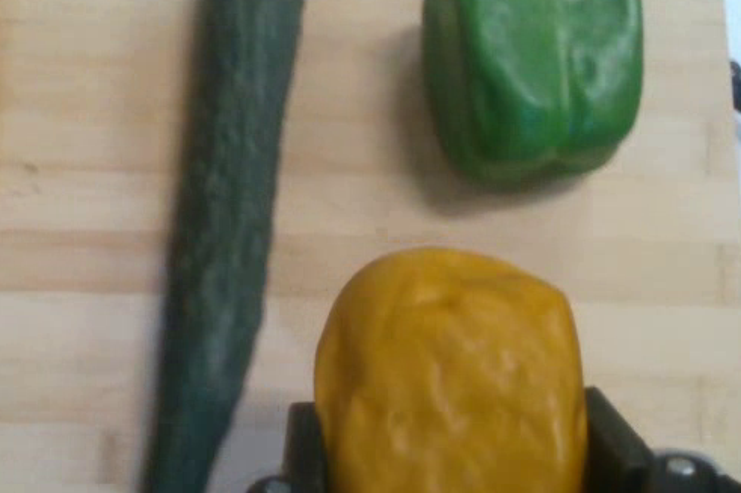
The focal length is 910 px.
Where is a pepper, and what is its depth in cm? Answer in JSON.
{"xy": [536, 48], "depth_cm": 29.5}
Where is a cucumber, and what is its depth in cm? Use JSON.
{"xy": [227, 231], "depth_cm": 33.0}
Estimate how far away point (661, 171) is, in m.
0.349
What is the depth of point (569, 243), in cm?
34.5
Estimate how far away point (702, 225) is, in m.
0.344
